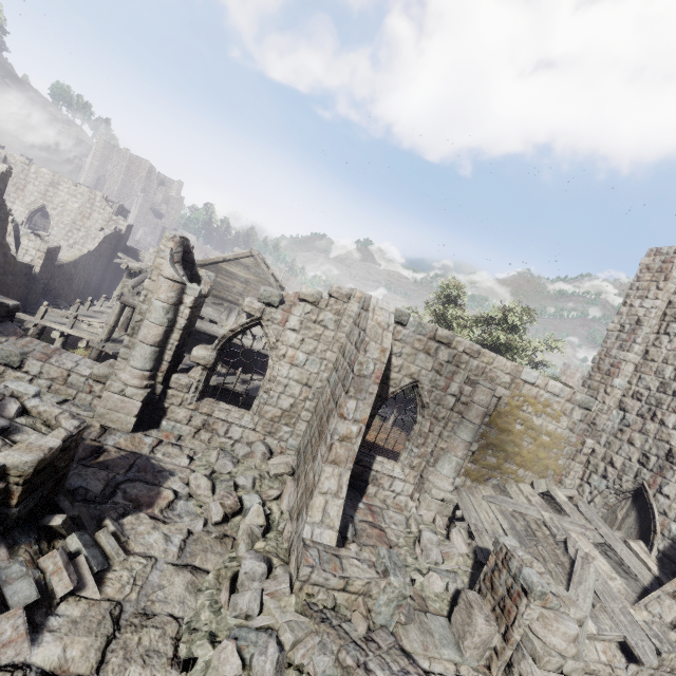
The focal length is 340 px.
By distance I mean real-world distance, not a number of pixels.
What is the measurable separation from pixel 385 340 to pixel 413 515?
20.0ft

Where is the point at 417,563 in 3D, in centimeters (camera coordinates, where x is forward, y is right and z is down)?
(872, 206, 582)

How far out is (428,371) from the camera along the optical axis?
11.0 m

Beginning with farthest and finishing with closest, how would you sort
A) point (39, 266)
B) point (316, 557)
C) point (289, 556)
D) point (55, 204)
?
1. point (55, 204)
2. point (39, 266)
3. point (289, 556)
4. point (316, 557)

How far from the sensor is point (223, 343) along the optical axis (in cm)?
998

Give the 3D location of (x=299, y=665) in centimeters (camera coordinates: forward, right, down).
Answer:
(504, -57, 489)

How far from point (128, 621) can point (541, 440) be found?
41.1ft

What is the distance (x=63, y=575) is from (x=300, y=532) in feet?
12.3

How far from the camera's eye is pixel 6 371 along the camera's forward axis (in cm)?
916

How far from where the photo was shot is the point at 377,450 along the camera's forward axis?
69.0ft

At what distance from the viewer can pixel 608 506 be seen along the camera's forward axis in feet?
36.7

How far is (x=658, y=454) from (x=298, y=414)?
11025 mm

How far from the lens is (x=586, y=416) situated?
1219cm

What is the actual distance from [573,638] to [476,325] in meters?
16.0

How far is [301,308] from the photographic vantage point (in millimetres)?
10047

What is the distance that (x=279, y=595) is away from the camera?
226 inches

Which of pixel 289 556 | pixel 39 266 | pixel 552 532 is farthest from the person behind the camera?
pixel 39 266

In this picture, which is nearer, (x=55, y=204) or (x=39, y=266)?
(x=39, y=266)

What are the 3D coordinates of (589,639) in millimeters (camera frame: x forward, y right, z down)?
(7578, 5648, 6761)

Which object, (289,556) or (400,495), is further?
(400,495)

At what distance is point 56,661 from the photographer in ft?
13.8

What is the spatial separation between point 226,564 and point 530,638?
5.87 meters

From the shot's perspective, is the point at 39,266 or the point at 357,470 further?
the point at 39,266
